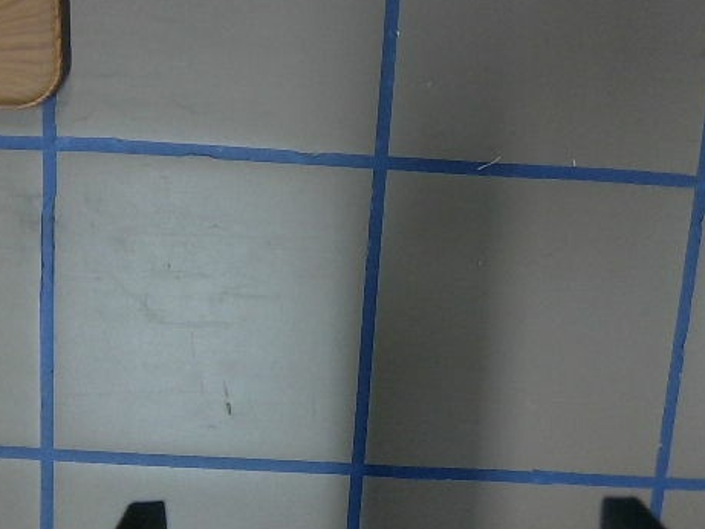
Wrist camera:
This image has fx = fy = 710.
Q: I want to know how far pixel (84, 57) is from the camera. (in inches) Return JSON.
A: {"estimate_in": 19.6}
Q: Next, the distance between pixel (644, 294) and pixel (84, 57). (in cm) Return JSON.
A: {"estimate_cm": 45.1}
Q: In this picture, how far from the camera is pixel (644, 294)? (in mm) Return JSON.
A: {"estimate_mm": 548}
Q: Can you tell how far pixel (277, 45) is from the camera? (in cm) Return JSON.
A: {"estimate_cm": 50.4}
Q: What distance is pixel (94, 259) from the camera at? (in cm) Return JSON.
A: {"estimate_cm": 52.1}
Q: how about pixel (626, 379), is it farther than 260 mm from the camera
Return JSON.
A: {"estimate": true}
